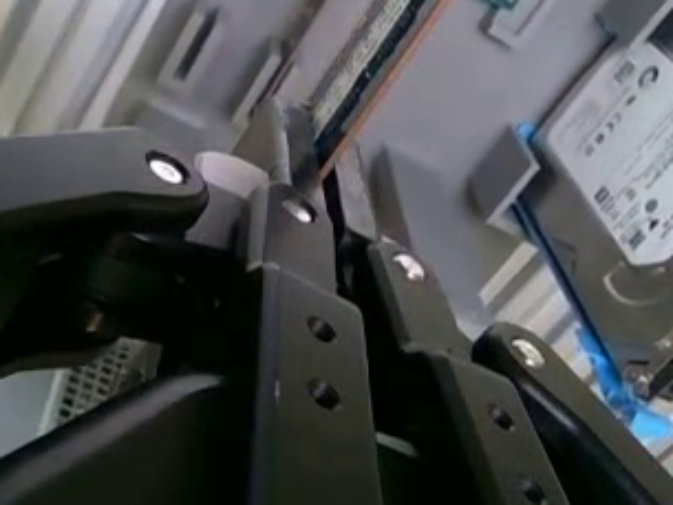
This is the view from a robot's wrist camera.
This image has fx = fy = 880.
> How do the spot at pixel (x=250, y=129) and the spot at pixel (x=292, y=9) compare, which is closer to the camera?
the spot at pixel (x=250, y=129)
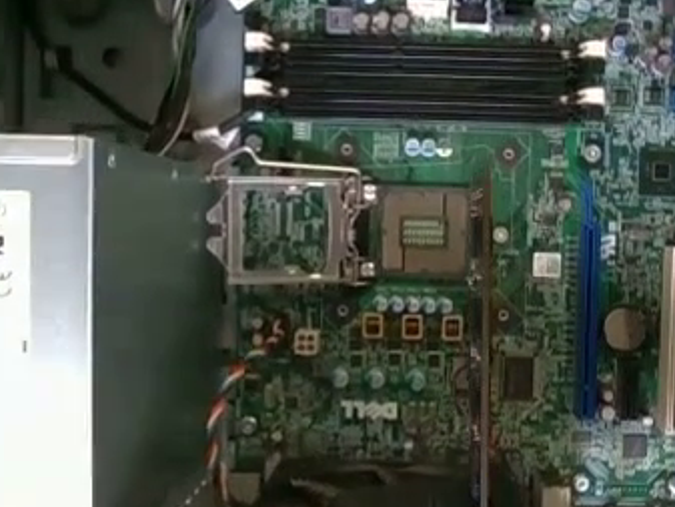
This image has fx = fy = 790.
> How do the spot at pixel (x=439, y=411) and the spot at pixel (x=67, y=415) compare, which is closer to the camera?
the spot at pixel (x=67, y=415)
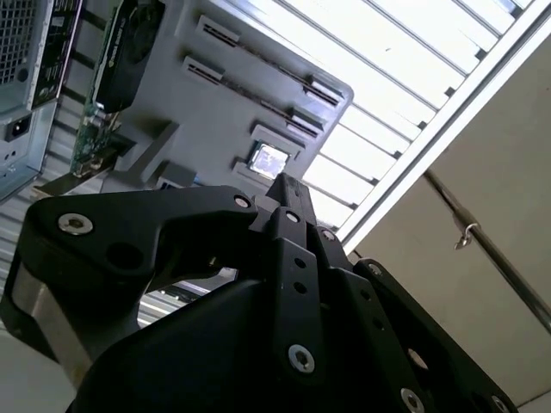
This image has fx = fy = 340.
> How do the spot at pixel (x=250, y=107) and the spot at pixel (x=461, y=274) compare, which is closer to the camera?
the spot at pixel (x=250, y=107)
